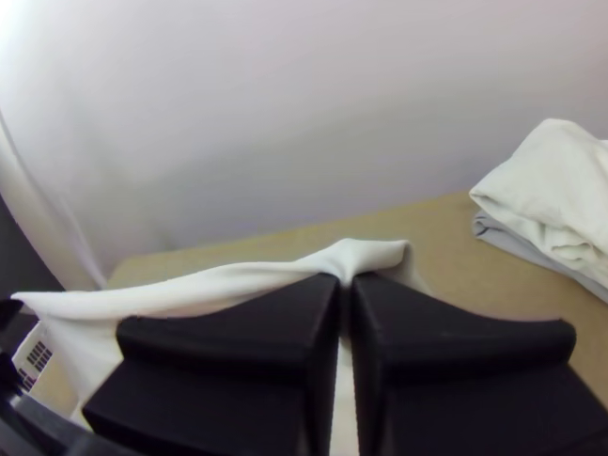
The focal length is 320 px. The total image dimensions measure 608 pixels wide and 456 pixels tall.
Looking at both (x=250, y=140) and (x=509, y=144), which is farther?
(x=250, y=140)

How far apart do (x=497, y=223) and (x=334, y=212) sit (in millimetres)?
355

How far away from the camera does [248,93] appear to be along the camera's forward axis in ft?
1.727

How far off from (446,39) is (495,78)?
0.098 meters

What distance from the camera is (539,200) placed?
9.33 inches

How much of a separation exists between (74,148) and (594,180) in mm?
1084

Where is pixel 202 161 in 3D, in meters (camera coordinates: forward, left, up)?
(0.650, 0.217, 0.135)

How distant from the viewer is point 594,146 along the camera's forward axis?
219 millimetres

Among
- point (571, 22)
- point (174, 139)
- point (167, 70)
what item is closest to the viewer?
point (571, 22)

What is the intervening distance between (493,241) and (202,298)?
1.000 ft

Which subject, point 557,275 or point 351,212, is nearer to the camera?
point 557,275

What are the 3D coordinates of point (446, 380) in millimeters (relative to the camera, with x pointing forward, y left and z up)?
(39, -19, -22)

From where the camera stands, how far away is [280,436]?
32 millimetres

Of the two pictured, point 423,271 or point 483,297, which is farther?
point 423,271

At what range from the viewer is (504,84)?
38.4 cm

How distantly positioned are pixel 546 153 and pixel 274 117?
0.433 meters

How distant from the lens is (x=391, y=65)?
428 millimetres

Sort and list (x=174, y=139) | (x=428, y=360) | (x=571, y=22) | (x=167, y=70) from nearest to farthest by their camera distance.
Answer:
(x=428, y=360), (x=571, y=22), (x=167, y=70), (x=174, y=139)

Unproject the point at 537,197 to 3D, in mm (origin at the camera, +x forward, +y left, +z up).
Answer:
(240, -214, 22)

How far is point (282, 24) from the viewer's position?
1.421 ft

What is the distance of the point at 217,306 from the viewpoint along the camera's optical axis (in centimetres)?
15.4

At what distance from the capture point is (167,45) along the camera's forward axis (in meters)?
0.501

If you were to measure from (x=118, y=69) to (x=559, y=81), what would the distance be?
84.4 centimetres
